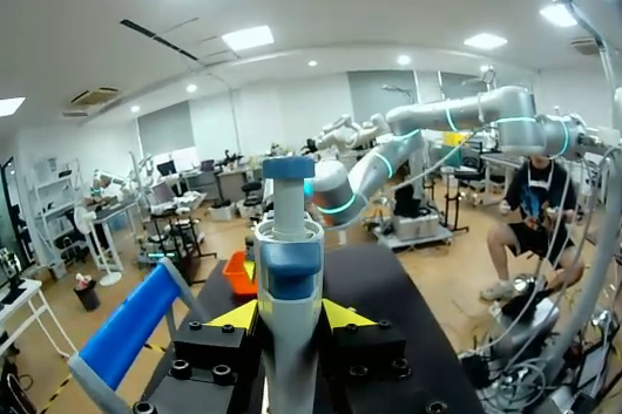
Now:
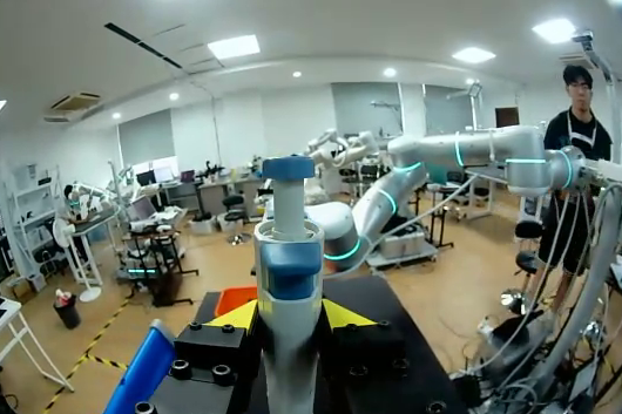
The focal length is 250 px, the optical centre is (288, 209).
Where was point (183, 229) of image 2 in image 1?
[203, 216]
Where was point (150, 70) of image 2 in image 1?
[167, 63]
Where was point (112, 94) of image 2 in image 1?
[130, 87]
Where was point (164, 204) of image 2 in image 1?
[184, 191]
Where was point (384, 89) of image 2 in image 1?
[400, 77]
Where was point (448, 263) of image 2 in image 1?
[463, 246]
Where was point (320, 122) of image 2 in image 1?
[337, 109]
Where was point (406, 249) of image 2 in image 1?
[420, 231]
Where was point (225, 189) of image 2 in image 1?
[245, 176]
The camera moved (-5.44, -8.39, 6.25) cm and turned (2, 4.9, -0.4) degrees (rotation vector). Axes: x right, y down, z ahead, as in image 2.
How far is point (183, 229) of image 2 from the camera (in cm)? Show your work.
Same point in image 1: (203, 216)
Lens distortion: too large to triangulate
Estimated depth ≈ 424.2 cm
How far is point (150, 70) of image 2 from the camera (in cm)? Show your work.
Same point in image 1: (167, 63)
Lens distortion: too large to triangulate
Estimated depth ≈ 266.4 cm
